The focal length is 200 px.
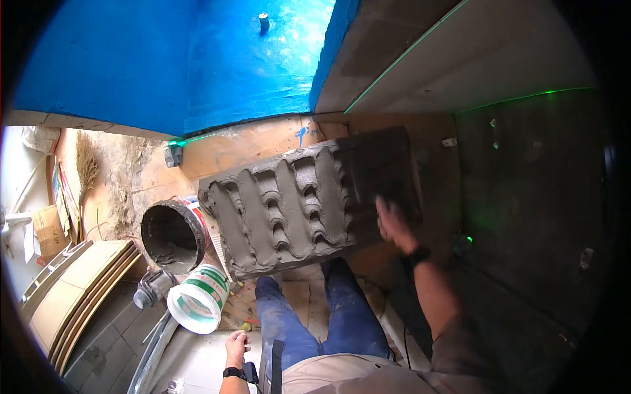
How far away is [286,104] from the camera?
91.5cm

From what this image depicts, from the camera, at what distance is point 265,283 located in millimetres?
913

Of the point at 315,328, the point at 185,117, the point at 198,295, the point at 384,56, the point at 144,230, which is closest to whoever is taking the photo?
the point at 384,56

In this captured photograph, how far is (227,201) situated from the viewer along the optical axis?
620mm

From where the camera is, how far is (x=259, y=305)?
744 mm

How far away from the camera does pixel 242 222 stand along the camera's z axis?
627mm

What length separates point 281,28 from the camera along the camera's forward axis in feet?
2.867

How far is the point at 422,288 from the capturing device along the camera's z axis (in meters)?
0.346

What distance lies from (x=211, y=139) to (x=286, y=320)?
89.1cm

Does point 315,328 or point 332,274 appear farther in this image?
point 315,328

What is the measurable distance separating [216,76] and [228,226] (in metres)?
0.821

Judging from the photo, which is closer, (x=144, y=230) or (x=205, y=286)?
(x=144, y=230)

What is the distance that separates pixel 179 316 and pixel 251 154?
3.008 ft

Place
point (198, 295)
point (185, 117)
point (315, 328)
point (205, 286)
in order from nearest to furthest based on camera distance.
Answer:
1. point (198, 295)
2. point (205, 286)
3. point (185, 117)
4. point (315, 328)

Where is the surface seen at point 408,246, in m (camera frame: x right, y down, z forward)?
(0.222, 0.118, 0.399)

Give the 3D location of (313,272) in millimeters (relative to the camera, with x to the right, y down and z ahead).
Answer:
(28, 428, 1038)

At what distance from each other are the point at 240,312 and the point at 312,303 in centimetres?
45.0

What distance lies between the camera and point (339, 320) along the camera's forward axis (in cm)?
58.2

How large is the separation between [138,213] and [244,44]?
118.4 centimetres

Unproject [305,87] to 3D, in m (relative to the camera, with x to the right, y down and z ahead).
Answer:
(-0.015, -0.536, 0.926)

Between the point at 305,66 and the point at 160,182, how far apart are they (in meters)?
1.021

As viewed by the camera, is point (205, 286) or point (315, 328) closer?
point (205, 286)

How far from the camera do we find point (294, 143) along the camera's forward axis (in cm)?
95.6
